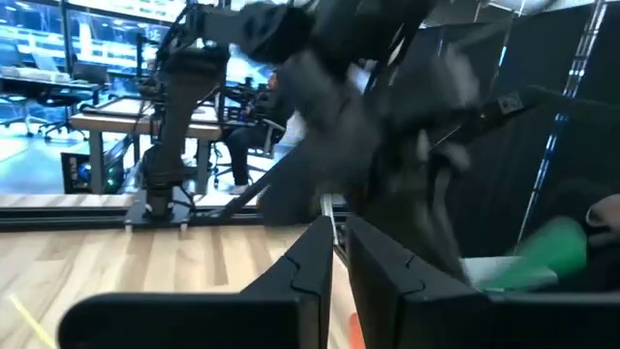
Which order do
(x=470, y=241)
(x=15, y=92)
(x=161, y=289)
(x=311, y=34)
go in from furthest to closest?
(x=15, y=92) → (x=470, y=241) → (x=161, y=289) → (x=311, y=34)

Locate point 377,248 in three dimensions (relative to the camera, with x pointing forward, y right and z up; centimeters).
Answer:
(7.9, 1.6, -1.8)

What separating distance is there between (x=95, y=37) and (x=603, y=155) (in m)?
4.718

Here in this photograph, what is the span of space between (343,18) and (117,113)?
2.043 meters

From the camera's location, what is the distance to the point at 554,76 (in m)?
1.723

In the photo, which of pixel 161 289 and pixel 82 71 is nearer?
pixel 161 289

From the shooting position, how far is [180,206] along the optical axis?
0.700m

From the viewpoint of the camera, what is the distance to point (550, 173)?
1.751 meters

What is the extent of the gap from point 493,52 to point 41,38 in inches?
176.93

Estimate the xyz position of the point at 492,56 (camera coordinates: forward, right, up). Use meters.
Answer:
(2.041, 1.184, 0.793)

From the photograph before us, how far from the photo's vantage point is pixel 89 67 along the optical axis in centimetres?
367.1

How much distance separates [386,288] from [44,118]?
485.3 cm

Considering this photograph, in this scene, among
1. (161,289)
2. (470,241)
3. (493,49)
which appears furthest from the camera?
(470,241)

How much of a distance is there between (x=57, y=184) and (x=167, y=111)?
311.3 centimetres

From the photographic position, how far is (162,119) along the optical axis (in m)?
0.538

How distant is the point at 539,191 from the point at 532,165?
0.517 ft

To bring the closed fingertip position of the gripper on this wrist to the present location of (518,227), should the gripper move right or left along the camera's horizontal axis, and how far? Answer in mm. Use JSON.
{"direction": "right", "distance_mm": 1262}

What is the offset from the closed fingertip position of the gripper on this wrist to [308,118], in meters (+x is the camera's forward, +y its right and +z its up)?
(0.094, -0.012, 0.057)

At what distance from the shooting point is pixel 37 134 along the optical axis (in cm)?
374.0

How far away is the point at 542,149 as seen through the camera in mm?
1784

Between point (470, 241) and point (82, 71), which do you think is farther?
point (82, 71)

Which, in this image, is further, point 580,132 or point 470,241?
point 470,241

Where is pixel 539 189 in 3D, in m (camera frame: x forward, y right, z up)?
(1.811, 1.323, -0.069)

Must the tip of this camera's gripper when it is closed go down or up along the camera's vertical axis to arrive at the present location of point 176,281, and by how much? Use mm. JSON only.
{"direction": "down", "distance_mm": 151}

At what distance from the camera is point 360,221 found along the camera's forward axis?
0.101 m

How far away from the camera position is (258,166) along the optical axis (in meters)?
3.190

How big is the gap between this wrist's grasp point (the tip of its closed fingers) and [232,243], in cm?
57.4
